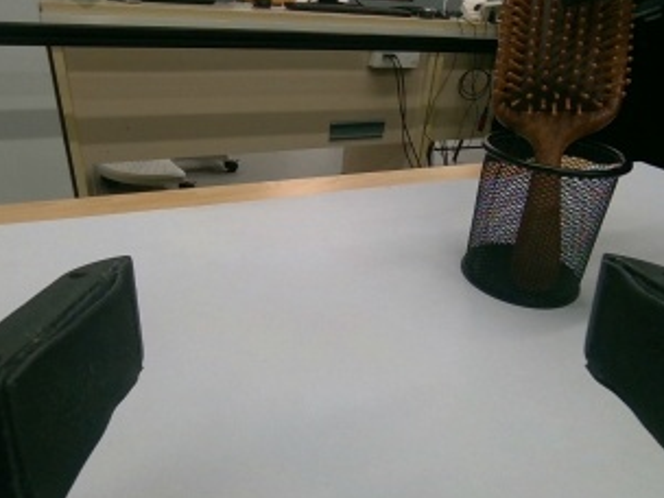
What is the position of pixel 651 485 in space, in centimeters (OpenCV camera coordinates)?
(13.6, 10.1, 20.7)

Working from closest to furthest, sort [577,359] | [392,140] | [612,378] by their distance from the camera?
[612,378] < [577,359] < [392,140]

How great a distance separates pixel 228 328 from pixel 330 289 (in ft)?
0.258

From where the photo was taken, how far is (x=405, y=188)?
1.655 ft

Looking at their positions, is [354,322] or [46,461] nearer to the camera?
[46,461]

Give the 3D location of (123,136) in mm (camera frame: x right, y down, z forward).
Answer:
(-601, -324, 1334)

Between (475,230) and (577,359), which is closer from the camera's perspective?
(577,359)

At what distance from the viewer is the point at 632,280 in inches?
3.16

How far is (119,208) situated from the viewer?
452mm

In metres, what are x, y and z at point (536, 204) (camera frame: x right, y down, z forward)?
(0.124, -0.027, 0.294)

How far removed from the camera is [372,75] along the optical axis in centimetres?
156.4

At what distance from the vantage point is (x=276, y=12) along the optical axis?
1.381m

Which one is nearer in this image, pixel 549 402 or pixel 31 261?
pixel 549 402

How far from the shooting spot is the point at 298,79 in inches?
57.94

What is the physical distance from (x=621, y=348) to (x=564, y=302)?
0.268 m

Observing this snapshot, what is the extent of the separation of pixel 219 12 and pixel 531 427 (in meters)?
1.340

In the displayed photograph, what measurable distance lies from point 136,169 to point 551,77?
5.945 ft

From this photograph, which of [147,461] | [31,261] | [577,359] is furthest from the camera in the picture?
[31,261]

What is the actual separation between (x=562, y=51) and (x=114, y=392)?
34.1 cm

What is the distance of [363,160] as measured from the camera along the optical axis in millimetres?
2084

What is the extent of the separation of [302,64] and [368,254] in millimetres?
1229

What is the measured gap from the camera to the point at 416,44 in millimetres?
1215

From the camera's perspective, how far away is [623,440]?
0.228 meters
